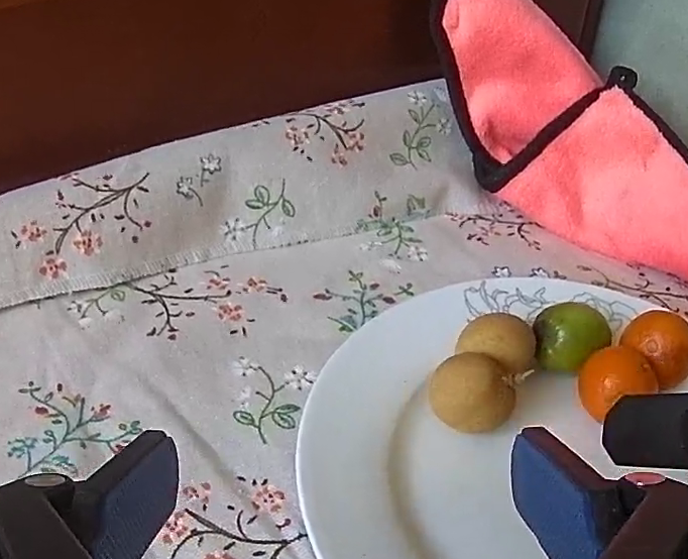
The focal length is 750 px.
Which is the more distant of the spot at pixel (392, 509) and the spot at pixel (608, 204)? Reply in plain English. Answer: For the spot at pixel (392, 509) versus the spot at pixel (608, 204), the deeper object is the spot at pixel (608, 204).
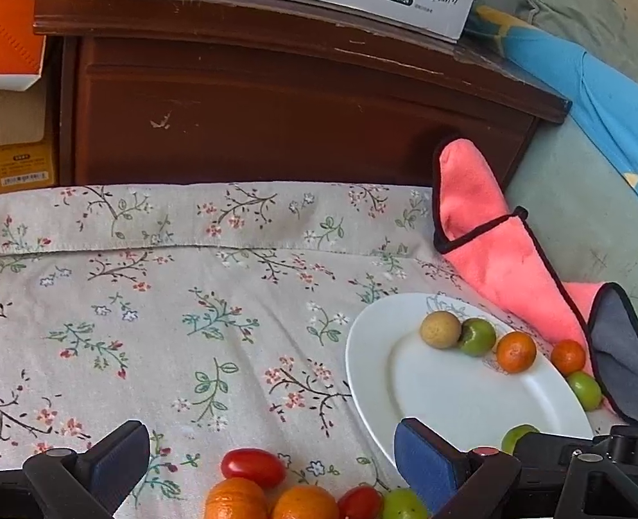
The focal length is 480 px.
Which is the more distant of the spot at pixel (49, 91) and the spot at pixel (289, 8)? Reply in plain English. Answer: For the spot at pixel (49, 91) versus the spot at pixel (289, 8), the deeper object is the spot at pixel (49, 91).
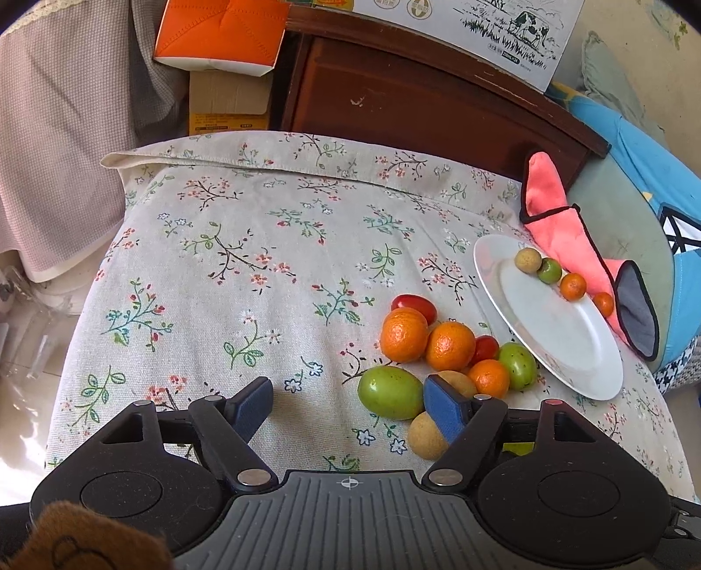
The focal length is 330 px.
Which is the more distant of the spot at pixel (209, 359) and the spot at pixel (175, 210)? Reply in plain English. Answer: For the spot at pixel (209, 359) versus the spot at pixel (175, 210), the deeper object is the spot at pixel (175, 210).
